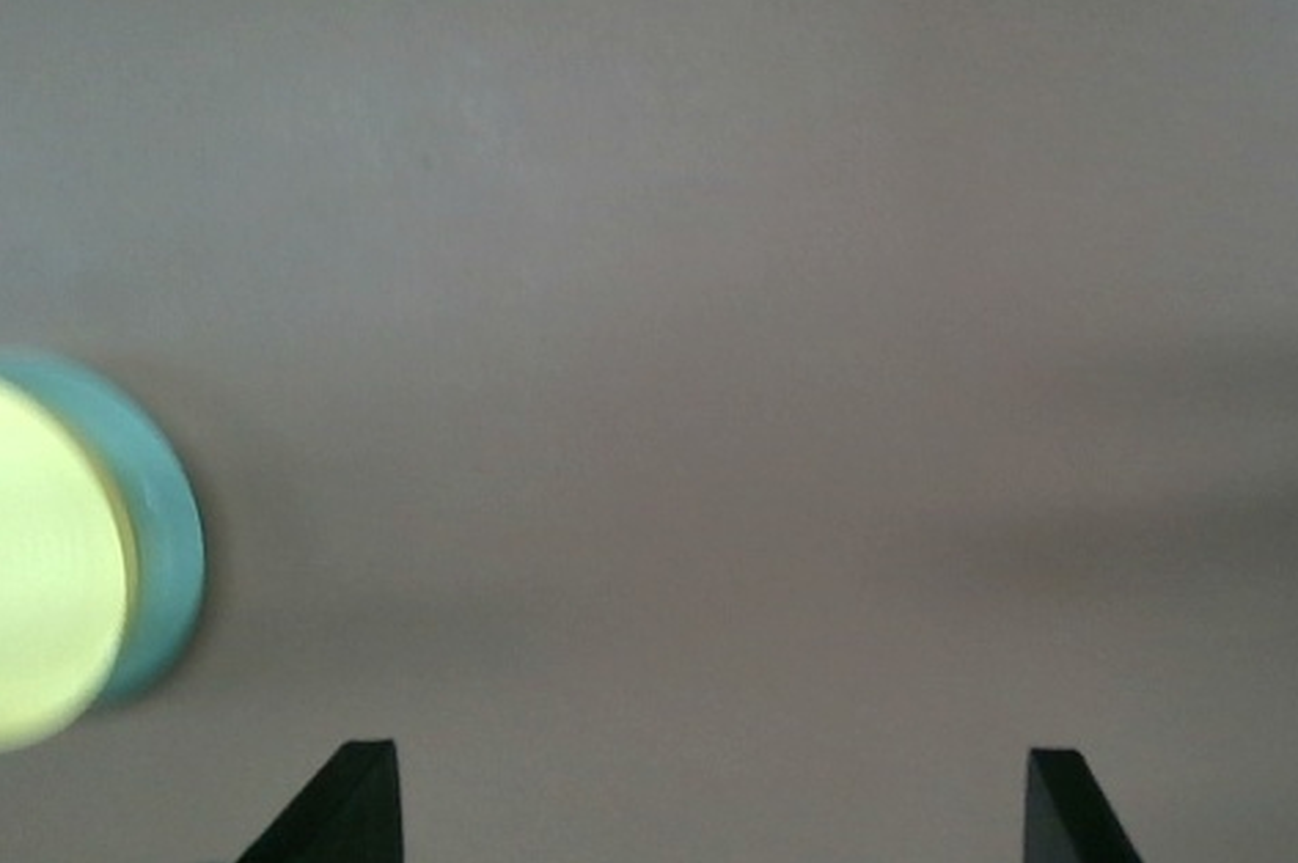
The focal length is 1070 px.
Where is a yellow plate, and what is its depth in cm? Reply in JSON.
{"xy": [23, 548], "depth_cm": 48.5}
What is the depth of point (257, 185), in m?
0.503
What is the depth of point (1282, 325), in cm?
46.7
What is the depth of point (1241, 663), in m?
0.494
